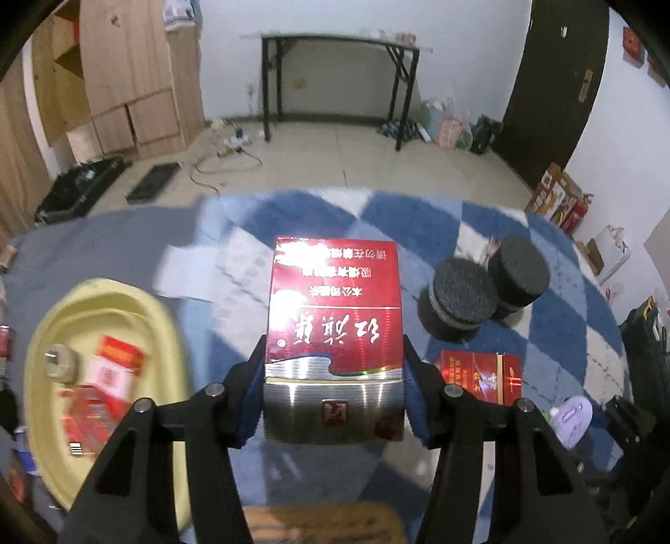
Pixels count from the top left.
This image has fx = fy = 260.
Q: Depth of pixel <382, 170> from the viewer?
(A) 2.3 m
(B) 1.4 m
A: (B) 1.4 m
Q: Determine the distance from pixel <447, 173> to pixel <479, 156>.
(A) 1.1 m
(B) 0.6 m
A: (B) 0.6 m
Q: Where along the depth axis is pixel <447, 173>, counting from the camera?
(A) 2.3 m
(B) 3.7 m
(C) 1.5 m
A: (C) 1.5 m
